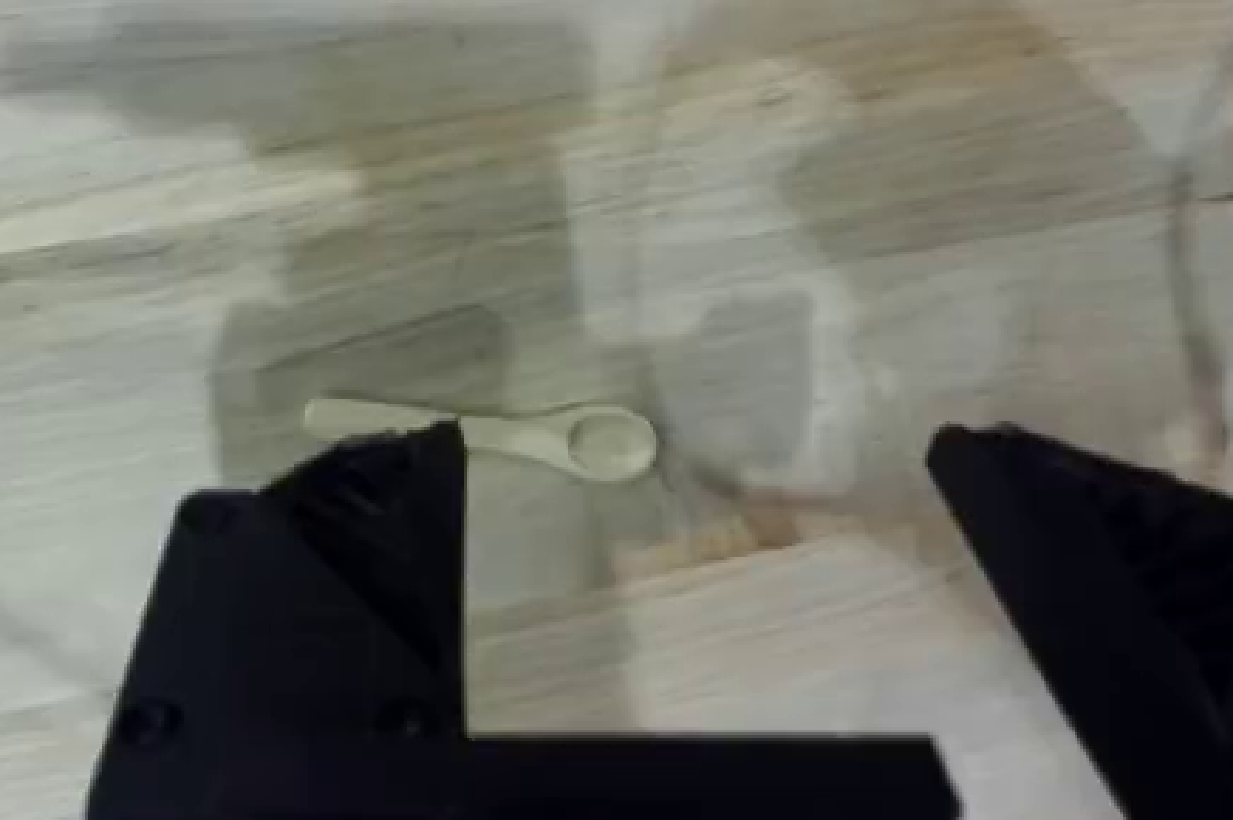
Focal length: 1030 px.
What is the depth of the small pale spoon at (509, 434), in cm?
33.0
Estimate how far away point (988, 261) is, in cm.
34.5
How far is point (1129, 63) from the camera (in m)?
0.343
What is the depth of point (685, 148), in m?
0.325
